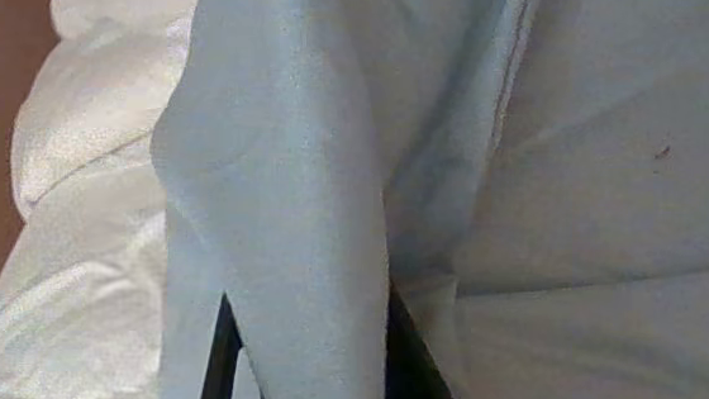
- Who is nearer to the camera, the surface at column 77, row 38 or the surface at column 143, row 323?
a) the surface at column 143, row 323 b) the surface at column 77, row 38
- a) the surface at column 143, row 323
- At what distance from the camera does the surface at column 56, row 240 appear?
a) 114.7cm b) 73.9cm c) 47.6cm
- a) 114.7cm
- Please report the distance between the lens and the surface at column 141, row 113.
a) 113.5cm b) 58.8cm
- a) 113.5cm
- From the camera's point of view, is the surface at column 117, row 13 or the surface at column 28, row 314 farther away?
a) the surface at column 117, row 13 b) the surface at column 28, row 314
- a) the surface at column 117, row 13
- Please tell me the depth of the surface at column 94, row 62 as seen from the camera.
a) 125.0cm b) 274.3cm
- a) 125.0cm
